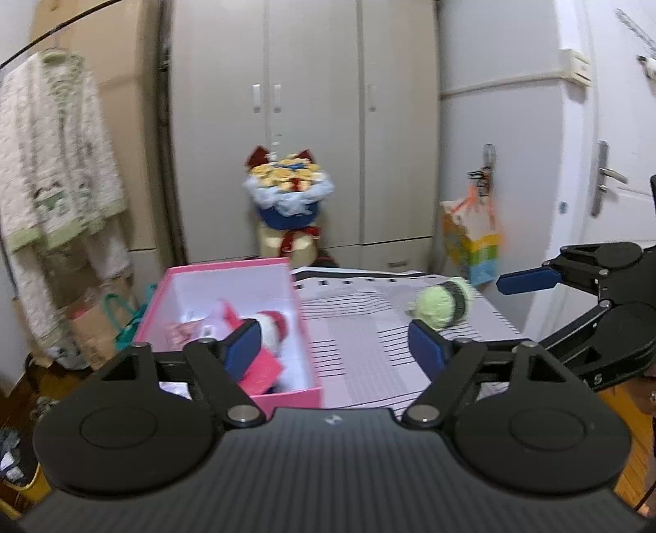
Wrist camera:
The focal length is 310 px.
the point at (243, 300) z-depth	516 mm
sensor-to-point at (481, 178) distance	915 mm
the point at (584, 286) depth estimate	161 mm
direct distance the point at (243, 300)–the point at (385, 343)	252 mm
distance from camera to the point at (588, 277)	157 mm
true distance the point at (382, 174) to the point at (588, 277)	1082 mm
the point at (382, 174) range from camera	1187 mm
